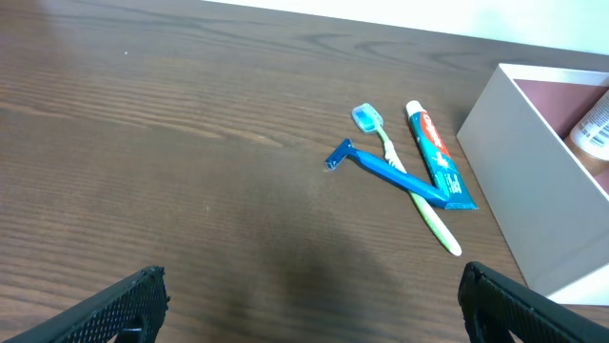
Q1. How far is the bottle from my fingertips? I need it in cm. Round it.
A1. 36

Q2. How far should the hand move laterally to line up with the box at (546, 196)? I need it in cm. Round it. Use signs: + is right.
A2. 17

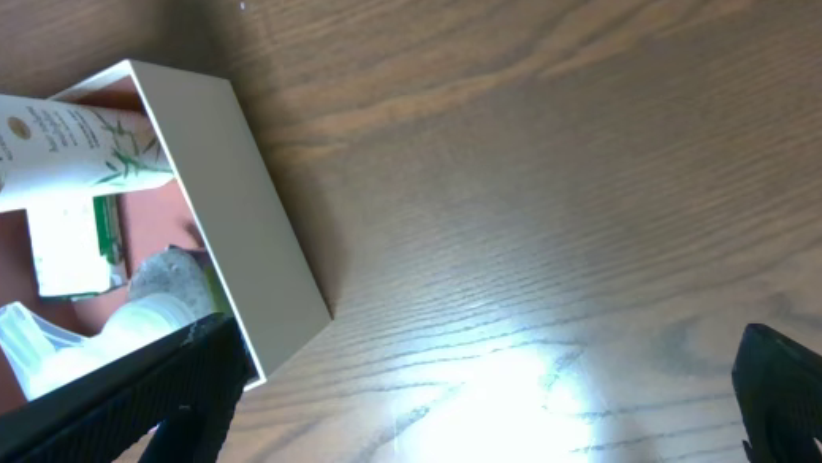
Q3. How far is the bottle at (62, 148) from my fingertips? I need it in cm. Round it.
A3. 27

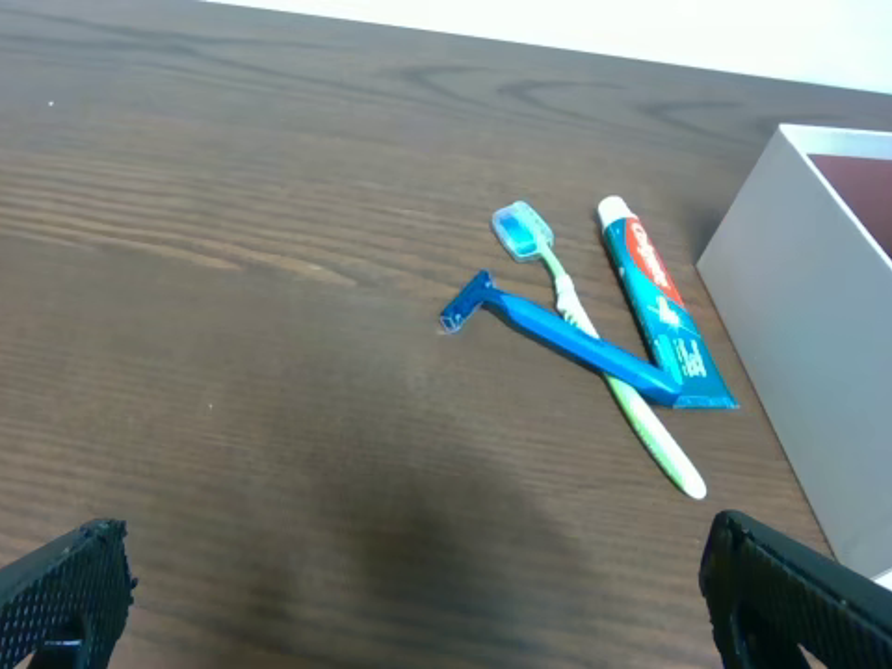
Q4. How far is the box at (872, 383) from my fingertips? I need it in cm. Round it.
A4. 21

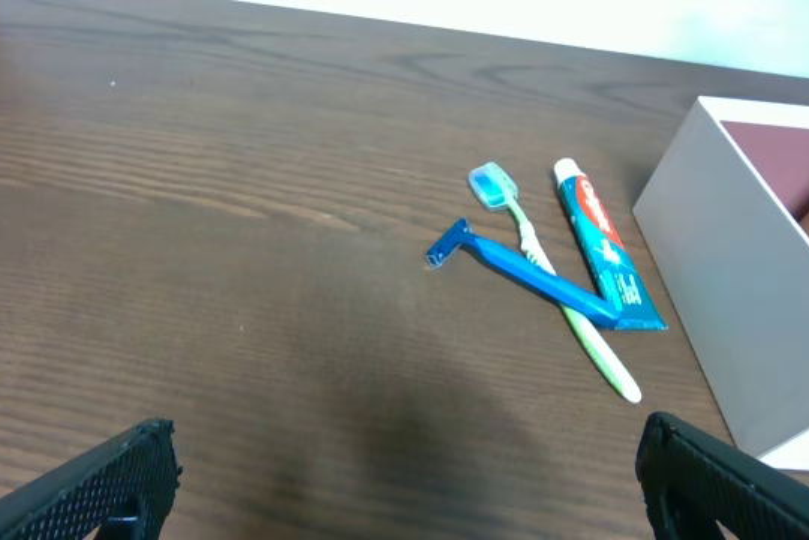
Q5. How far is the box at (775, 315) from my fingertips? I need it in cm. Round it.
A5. 21

